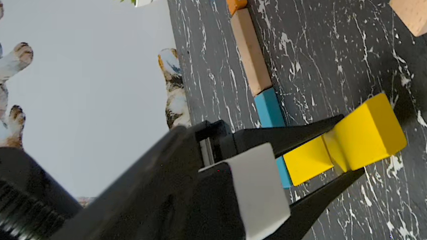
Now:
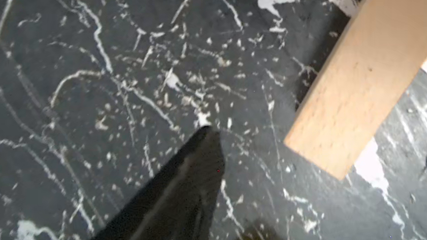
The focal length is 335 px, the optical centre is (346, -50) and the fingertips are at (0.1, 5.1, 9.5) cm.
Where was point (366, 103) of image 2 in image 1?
out of view
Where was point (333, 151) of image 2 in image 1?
[412, 15]
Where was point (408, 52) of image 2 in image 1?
out of view
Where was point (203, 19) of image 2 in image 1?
out of view
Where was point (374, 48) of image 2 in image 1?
out of view
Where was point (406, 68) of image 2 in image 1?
out of view
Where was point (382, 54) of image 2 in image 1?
out of view
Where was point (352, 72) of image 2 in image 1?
out of view
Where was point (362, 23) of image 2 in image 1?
out of view
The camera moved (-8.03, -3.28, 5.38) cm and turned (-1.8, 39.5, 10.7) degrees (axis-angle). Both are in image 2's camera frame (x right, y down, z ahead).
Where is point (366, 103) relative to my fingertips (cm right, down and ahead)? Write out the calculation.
Same point in image 1: out of view, so can't triangulate
Depth ≈ 11.1 cm
Right of the camera ≈ 0.7 cm
Down from the camera ≈ 4.8 cm
Offset = (right, down, depth) − fingertips = (0.7, 4.8, 11.1) − (0.1, 5.1, 9.5) = (0.6, -0.3, 1.6) cm
If I closed now, would that point be between the fingertips? no
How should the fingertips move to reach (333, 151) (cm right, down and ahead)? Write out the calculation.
Same point in image 1: (412, 15)
Lens distortion: small
Corrected for the turn = (412, 15) rotated by (1.8, -39.5, -10.7) degrees = (179, 19)
Shift in x = 179 − 333 = -154 px
Pixels from centre = 179 − 346 = -167 px
Depth = (focal length × move right − pixels from centre × move ahead) / shift = (335 × (-8.03) − (-167) × 5.38) / (-154) = (-2690.05 − (-898.46)) / (-154) = -1791.59 / (-154) = 11.6 cm
Right of the camera ≈ -0.4 cm
Down from the camera ≈ 6.5 cm
Offset = (right, down, depth) − fingertips = (-0.4, 6.5, 11.6) − (0.1, 5.1, 9.5) = (-0.5, 1.4, 2.1) cm
If I closed now, would that point be between the fingertips? no
